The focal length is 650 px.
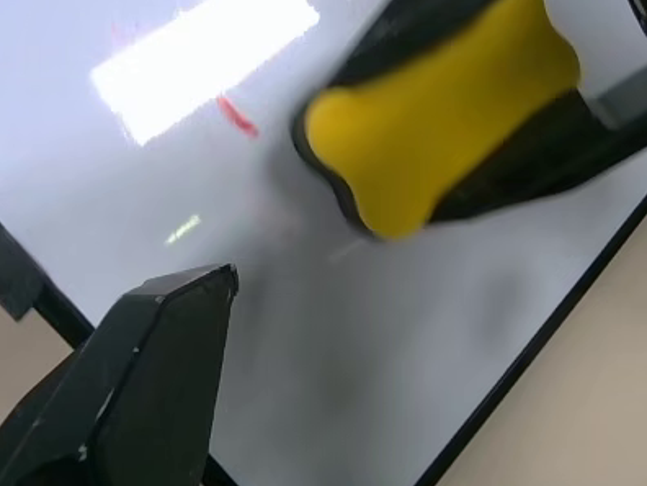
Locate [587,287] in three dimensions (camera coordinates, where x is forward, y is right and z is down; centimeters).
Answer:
(17.8, 7.5, 1.3)

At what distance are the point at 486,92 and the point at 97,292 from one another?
0.274 feet

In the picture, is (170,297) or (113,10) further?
(113,10)

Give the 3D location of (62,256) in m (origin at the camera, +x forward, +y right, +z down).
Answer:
(0.121, -0.046, 0.002)

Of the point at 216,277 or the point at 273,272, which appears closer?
the point at 216,277

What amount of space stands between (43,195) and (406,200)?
6.8cm

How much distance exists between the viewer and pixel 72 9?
0.127 meters

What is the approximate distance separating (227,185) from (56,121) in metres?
0.034

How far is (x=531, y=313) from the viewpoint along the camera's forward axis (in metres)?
0.170

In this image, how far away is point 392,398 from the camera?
0.152 m

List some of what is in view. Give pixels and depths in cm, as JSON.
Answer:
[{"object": "eraser", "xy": [440, 107], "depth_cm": 12.7}]

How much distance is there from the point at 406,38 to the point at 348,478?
95 mm

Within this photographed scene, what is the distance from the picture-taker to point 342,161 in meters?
0.129

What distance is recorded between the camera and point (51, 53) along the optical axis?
125mm

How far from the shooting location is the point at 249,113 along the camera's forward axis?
14.2cm

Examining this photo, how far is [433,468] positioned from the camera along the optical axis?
0.510 feet

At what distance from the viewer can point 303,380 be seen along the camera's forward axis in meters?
0.142
